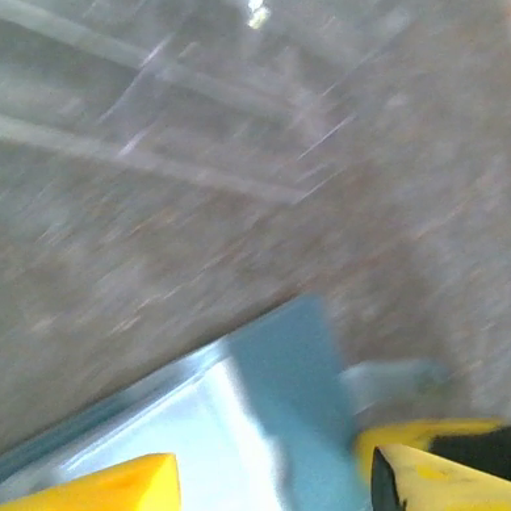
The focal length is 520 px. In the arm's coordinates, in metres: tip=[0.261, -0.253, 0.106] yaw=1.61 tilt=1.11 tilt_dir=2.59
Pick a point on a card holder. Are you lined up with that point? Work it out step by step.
Card holder: pixel (255, 413)
Going straight down, the gripper lands at: (63, 482)
Offset right in the picture ≈ 0.073 m
Offset up in the picture ≈ 0.026 m
Picture right, in the arm's axes = (cos(yaw), sin(yaw)) = (cos(1.61), sin(1.61)) = (-0.039, 0.999)
Picture up, in the arm's axes = (-sin(yaw), cos(yaw)) = (-0.999, -0.039)
Move = offset right · picture right + offset up · picture up = 0.073 · (-0.039, 0.999) + 0.026 · (-0.999, -0.039) = (-0.029, 0.072) m
New position = tip + move = (0.261, -0.253) + (-0.029, 0.072) = (0.232, -0.181) m
Length of the move = √((-0.029)² + 0.072²) = 0.078 m
Lined up (within 0.02 m)? 0.078 ≥ 0.02, so no
